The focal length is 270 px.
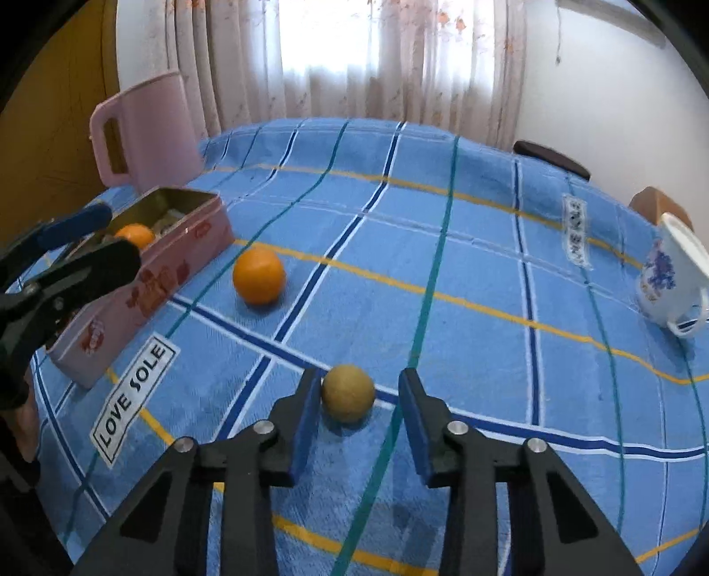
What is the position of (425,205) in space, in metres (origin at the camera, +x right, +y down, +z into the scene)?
(0.069, -0.101, 0.258)

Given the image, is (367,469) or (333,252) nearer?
(367,469)

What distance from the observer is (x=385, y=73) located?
94.0 cm

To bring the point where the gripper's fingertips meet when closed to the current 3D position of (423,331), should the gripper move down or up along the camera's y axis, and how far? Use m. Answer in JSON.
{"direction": "up", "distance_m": 0.021}

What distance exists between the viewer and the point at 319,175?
0.311m

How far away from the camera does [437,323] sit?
0.161 m

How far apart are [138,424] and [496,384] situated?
208 millimetres

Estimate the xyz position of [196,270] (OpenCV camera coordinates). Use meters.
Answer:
(-0.134, -0.029, 0.198)

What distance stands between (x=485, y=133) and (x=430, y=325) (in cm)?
204.1

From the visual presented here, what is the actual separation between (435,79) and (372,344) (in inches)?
64.37

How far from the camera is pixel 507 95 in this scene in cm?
136.6

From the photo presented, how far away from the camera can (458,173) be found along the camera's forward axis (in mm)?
268

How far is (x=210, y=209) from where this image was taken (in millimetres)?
190

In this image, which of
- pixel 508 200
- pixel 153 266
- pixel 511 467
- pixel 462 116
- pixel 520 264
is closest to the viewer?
pixel 511 467

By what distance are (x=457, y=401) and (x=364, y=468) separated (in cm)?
5.7

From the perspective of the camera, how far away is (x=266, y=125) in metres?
0.361

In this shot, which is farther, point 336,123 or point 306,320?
point 336,123

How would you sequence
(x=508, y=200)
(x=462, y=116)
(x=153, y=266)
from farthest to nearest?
1. (x=462, y=116)
2. (x=508, y=200)
3. (x=153, y=266)

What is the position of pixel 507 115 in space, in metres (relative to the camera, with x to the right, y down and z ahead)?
(1.188, -1.499, 1.512)

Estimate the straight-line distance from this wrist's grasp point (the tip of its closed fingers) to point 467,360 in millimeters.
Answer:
63

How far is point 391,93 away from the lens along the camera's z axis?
3.310ft

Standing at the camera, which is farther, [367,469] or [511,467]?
[367,469]

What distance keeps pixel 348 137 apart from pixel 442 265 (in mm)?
236

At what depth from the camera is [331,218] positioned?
0.243 m

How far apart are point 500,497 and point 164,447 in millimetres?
172

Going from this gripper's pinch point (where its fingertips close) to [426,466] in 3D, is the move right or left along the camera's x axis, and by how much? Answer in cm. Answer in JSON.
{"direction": "right", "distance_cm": 1.9}

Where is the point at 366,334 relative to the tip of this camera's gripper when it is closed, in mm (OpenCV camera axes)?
(4, -20, 28)
